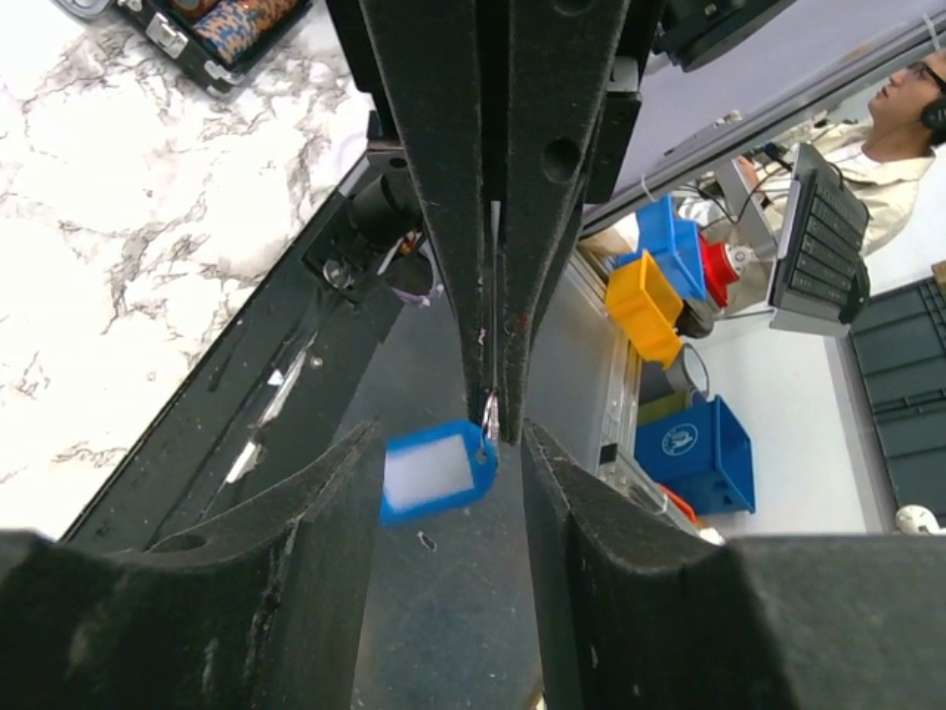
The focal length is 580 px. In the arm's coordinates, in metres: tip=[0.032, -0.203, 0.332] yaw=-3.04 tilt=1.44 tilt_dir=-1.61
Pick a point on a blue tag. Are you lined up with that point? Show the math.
Blue tag: at (441, 466)
Going straight down, the gripper lands at: (438, 440)
Gap right in the picture ≈ 0.000 m
Gap up in the picture ≈ -0.006 m
Picture right, in the arm's axes = (cos(yaw), sin(yaw)) = (cos(-3.04), sin(-3.04)) = (-0.995, -0.101)
Picture up, in the arm's axes = (-sin(yaw), cos(yaw)) = (0.101, -0.995)
Move = gap right × picture right + gap up × picture up = 0.000 × (-0.995, -0.101) + (-0.006) × (0.101, -0.995) = (-0.001, 0.006) m
Goal = tip + move = (0.032, -0.203) + (-0.001, 0.006) = (0.031, -0.197) m
Distance to move = √((-0.001)² + 0.006²) = 0.006 m
Lined up (within 0.02 m)? 0.006 < 0.02, so yes
